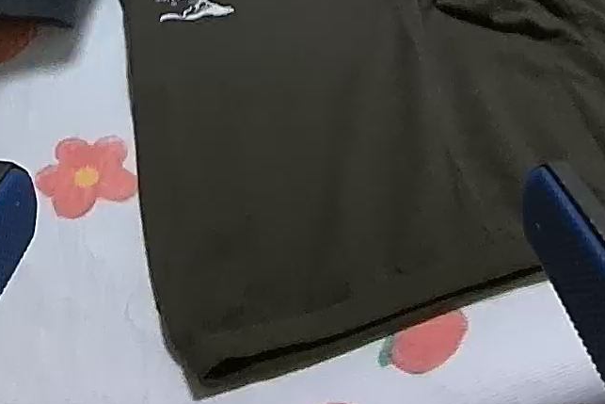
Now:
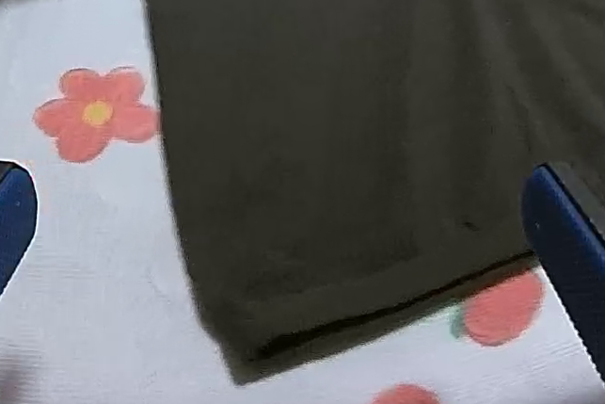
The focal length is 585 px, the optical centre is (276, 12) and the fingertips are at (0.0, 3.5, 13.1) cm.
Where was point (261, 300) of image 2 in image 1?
[218, 332]
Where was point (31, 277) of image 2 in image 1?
[29, 313]
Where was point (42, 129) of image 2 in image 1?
[41, 190]
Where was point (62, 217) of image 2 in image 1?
[56, 264]
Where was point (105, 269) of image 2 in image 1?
[91, 308]
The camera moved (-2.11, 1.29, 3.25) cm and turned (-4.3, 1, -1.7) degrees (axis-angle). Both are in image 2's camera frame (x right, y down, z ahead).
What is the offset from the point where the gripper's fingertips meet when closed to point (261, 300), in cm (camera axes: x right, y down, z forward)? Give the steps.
Same point in image 1: (218, 332)
Lens distortion: too large to triangulate
Depth ≈ 14.3 cm
Right of the camera ≈ -0.4 cm
Down from the camera ≈ 7.7 cm
From the fingertips = (right, down, depth) − fingertips = (-0.4, 7.7, 14.3) − (0.0, 3.5, 13.1) = (-0.4, 4.2, 1.2) cm
Between the fingers? no
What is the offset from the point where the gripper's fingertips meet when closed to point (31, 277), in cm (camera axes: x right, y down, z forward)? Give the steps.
Same point in image 1: (29, 313)
Lens distortion: too large to triangulate
Depth ≈ 14.3 cm
Right of the camera ≈ -6.9 cm
Down from the camera ≈ 7.5 cm
From the fingertips = (right, down, depth) − fingertips = (-6.9, 7.5, 14.3) − (0.0, 3.5, 13.1) = (-6.9, 4.0, 1.2) cm
Between the fingers? no
